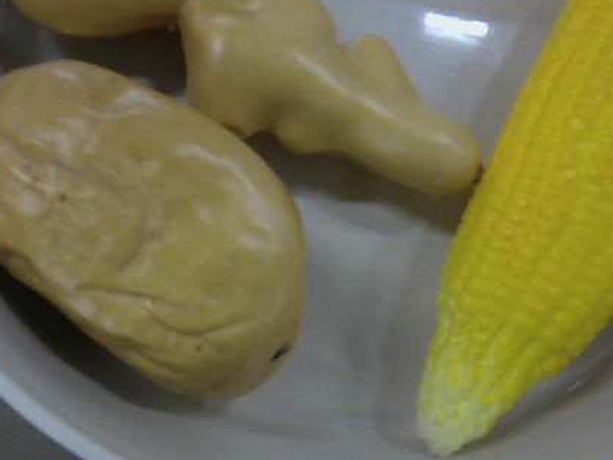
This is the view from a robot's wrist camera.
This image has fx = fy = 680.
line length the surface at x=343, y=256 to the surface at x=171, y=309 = 3 inches
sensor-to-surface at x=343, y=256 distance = 8 inches
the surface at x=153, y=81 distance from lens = 8 inches
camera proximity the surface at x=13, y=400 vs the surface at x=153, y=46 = the surface at x=13, y=400
